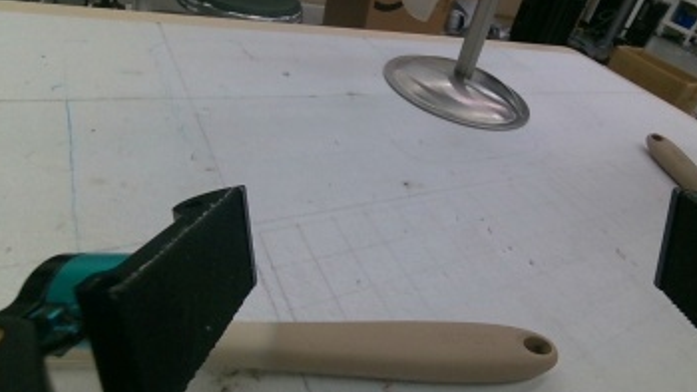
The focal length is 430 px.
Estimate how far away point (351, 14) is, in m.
1.78
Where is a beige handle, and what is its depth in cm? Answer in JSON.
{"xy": [455, 353], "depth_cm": 16.9}
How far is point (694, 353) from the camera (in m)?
0.23
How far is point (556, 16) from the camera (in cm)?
227.9
